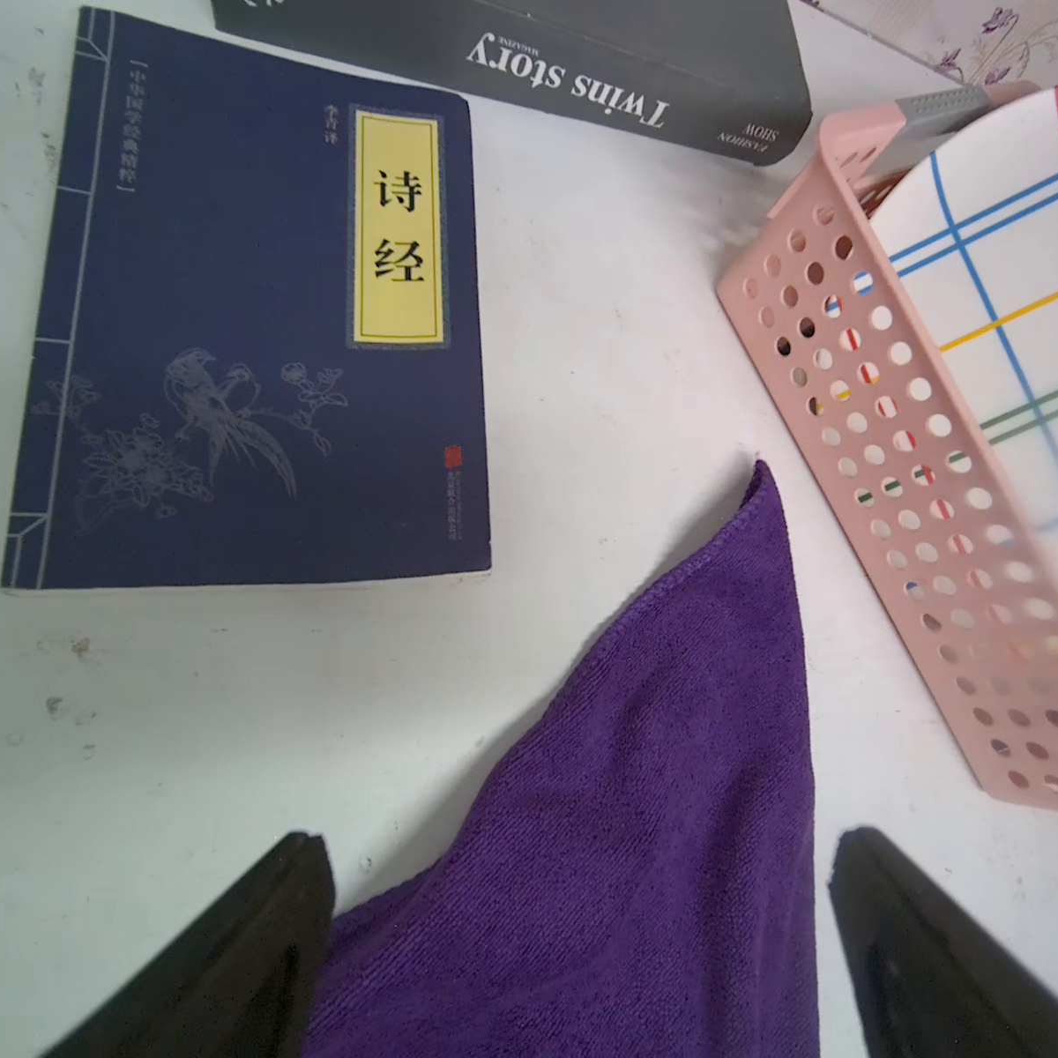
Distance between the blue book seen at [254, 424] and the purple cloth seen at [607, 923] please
19 centimetres
